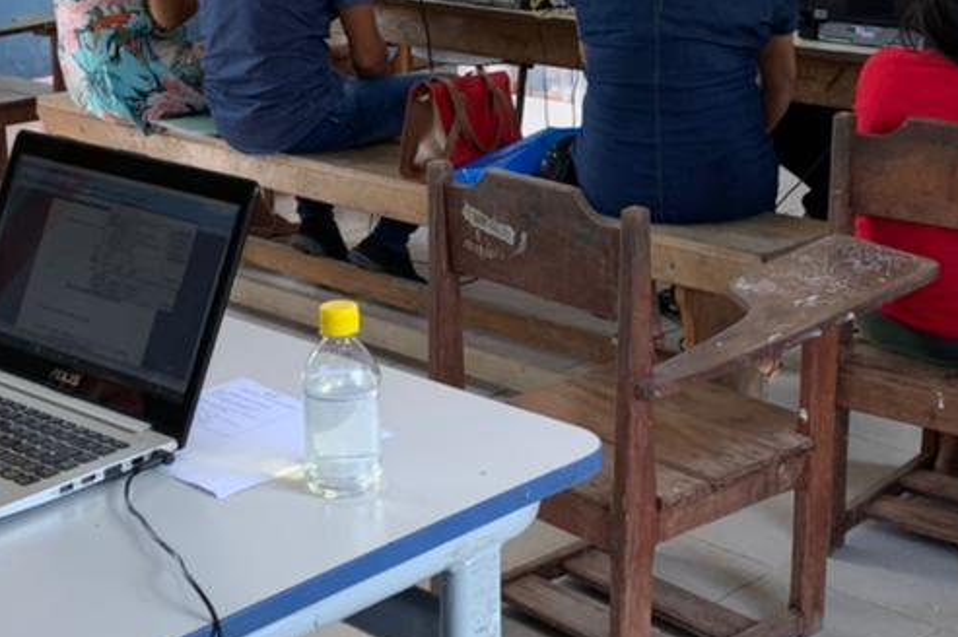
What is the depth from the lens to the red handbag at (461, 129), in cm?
415.2
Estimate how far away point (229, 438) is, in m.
1.667
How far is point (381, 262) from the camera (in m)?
4.488
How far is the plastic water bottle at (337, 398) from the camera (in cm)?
157.5
